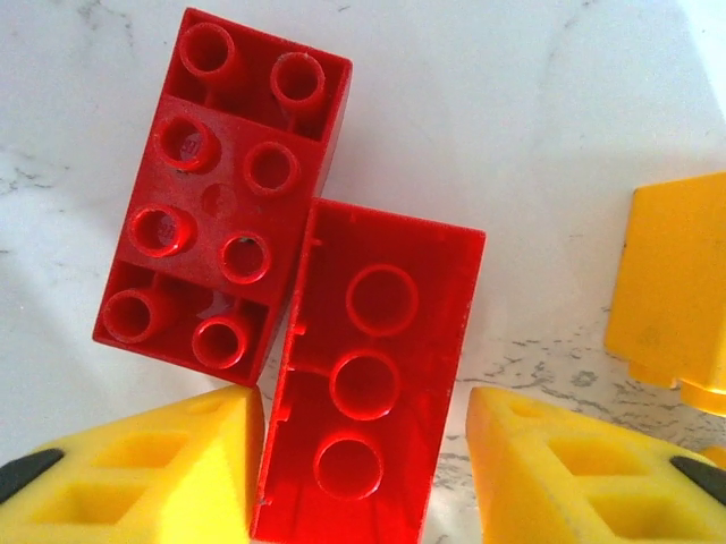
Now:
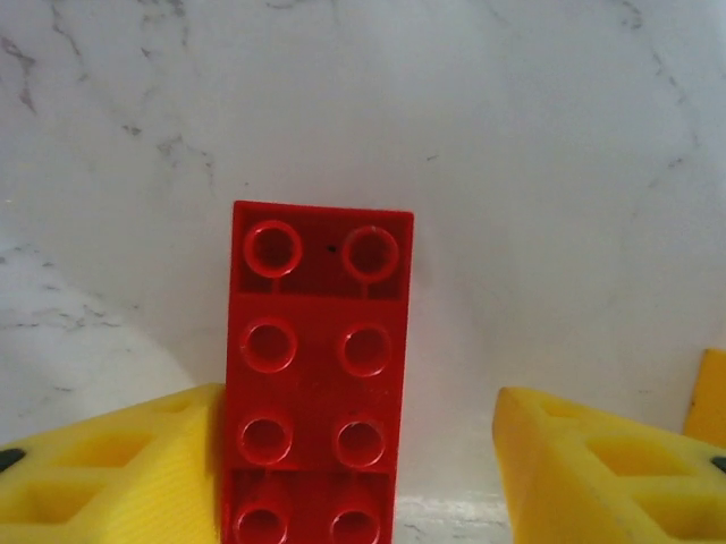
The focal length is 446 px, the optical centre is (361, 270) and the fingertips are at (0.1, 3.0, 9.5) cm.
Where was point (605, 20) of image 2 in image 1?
out of view
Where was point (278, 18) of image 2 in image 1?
out of view
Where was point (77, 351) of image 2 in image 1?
[11, 214]
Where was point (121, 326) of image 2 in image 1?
[53, 188]
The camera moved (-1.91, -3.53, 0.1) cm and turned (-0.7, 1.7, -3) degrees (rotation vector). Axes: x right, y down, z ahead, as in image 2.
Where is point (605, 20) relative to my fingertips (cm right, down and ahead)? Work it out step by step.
In image 1: out of view, so can't triangulate
Depth by eye ≈ 9.7 cm
Right of the camera ≈ 5.4 cm
Down from the camera ≈ -5.5 cm
From the fingertips = (right, down, depth) − fingertips = (5.4, -5.5, 9.7) − (0.1, 3.0, 9.5) = (5.3, -8.5, 0.2) cm
Would the fingertips close on that exact spot? no
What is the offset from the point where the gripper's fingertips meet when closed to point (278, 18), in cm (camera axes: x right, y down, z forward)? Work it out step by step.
In image 1: out of view, so can't triangulate
Depth by eye ≈ 9.2 cm
Right of the camera = (x − centre x) × depth / focal length = (278 − 361) × 9.2 / 446 = -1.7 cm
Down from the camera = (y − centre y) × depth / focal length = (18 − 270) × 9.2 / 446 = -5.2 cm
From the fingertips = (right, down, depth) − fingertips = (-1.7, -5.2, 9.2) − (0.1, 3.0, 9.5) = (-1.8, -8.2, -0.3) cm
Would the fingertips close on that exact spot? no
